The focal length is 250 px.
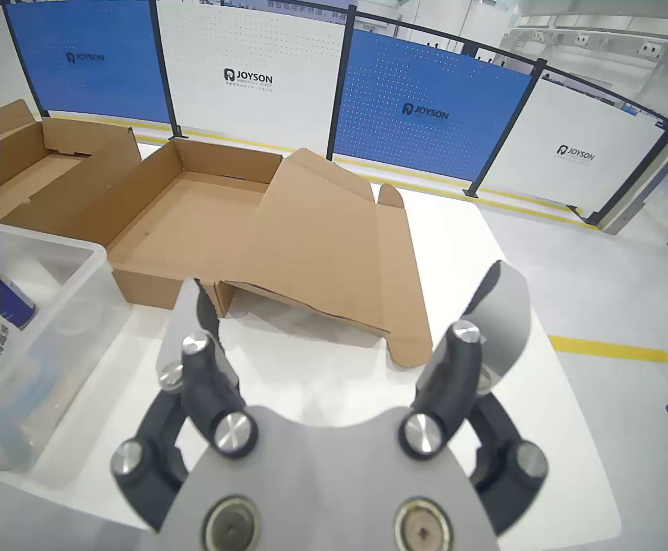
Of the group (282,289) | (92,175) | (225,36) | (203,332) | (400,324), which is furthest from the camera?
(225,36)

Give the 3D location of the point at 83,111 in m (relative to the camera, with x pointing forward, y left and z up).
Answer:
(2.184, 2.439, 1.497)

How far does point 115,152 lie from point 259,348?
0.463 meters

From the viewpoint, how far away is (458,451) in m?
0.241

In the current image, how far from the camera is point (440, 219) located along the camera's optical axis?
526mm

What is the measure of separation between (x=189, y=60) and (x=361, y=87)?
4.642 feet

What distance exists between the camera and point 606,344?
1366 millimetres

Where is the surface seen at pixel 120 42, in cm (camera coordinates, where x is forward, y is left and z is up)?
(179.6, 173.3, 181.0)

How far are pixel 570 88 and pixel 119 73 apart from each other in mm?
3729

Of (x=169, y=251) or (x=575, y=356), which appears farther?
(x=575, y=356)

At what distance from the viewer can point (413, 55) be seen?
70.07 inches

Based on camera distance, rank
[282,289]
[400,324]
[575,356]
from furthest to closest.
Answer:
[575,356] > [400,324] > [282,289]

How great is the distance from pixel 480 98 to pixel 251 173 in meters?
2.263

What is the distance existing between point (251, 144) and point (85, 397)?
254.7cm

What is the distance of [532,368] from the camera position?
0.315 m

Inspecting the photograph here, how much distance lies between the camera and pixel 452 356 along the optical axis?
0.073 metres

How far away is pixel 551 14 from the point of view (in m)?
1.939

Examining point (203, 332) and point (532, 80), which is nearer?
point (203, 332)

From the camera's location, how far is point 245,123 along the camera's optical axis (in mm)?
2239

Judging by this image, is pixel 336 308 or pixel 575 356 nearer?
pixel 336 308

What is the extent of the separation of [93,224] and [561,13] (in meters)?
3.559

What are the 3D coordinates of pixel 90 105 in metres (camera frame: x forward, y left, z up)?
(2.142, 2.315, 1.523)

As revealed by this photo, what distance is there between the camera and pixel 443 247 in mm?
464
